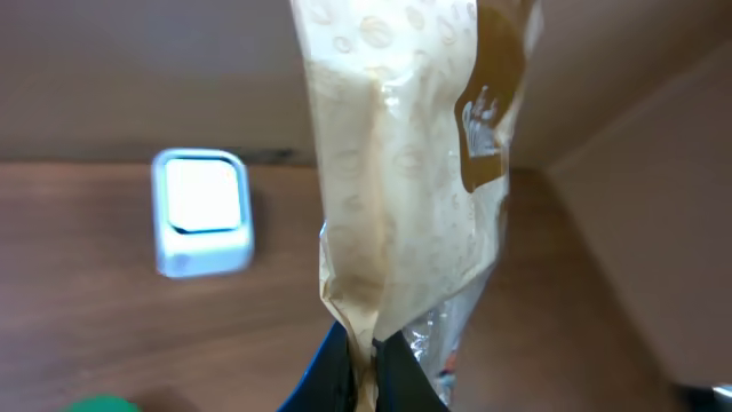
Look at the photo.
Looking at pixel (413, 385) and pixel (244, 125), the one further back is pixel (244, 125).
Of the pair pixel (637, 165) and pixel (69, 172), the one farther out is pixel (637, 165).
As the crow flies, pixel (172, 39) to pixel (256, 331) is 31.6 centimeters.
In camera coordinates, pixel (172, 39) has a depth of 35.1 centimeters.
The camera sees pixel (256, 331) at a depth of 42.2 centimeters.
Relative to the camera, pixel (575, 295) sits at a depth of 70.2 centimeters.
